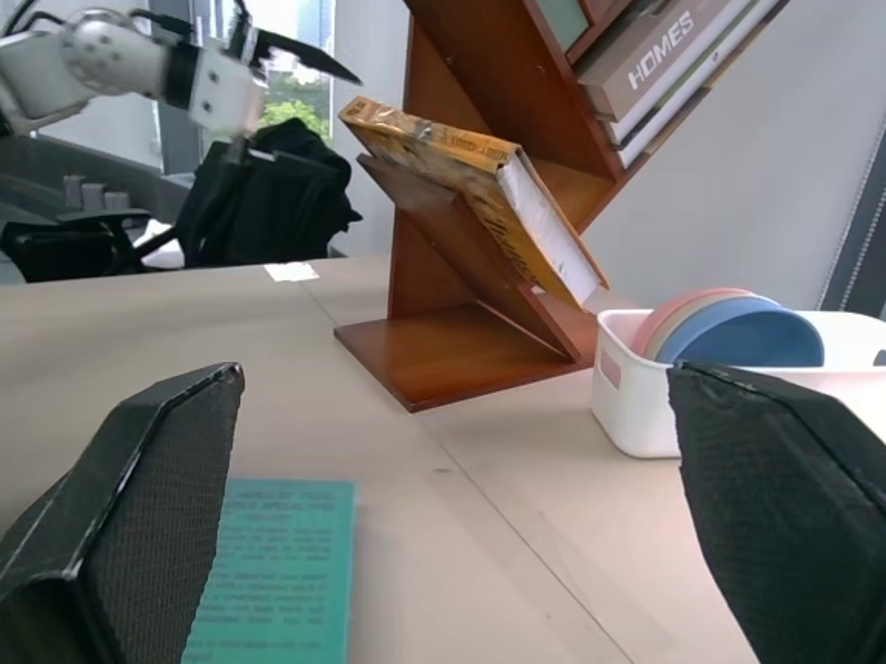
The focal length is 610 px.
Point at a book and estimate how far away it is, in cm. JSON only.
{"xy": [484, 167], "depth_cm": 36.0}
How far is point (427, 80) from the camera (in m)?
0.559
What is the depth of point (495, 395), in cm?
53.6
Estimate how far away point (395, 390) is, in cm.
52.3
